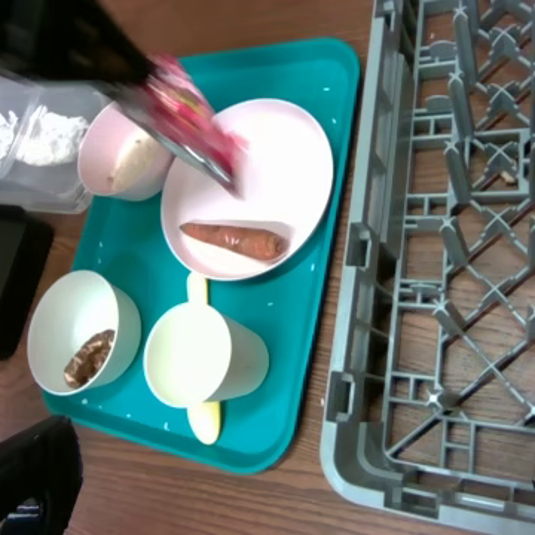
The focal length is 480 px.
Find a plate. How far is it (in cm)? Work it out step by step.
Pixel: (284, 173)
Endpoints: (185, 263), (314, 119)
Span in pixels = sqrt((314 - 185)**2 + (263 - 119)**2) = 193 px
Real span ~ 18.5 cm
Distance from the camera = focal length * real span / span in pixels = 480 * 18.5 / 193 = 46.0 cm
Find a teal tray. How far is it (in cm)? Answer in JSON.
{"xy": [303, 72], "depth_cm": 49.3}
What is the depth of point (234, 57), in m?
0.525
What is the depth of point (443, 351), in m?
0.353
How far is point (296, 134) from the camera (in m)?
0.470
